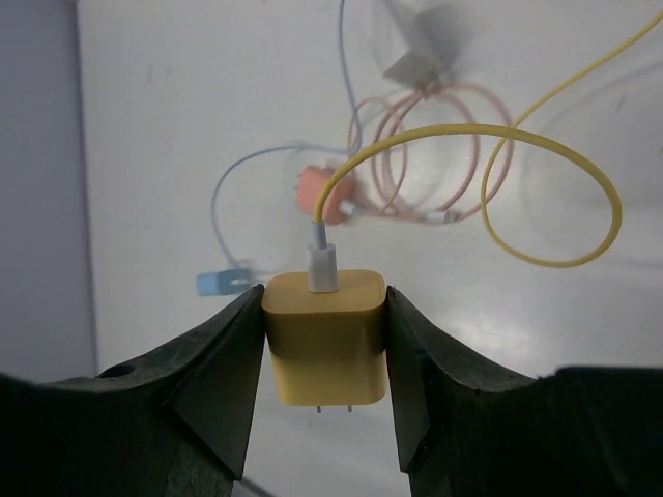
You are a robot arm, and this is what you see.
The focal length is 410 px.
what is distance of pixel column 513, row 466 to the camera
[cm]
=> Maybe 4.4 centimeters.
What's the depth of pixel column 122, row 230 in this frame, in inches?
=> Its depth is about 26.2 inches.
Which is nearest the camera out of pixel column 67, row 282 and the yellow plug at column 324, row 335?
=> the yellow plug at column 324, row 335
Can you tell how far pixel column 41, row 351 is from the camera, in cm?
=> About 71.5 centimeters.
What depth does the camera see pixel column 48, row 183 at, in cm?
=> It's roughly 71.1 centimeters from the lens.
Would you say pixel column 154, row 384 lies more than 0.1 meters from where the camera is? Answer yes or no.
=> No.
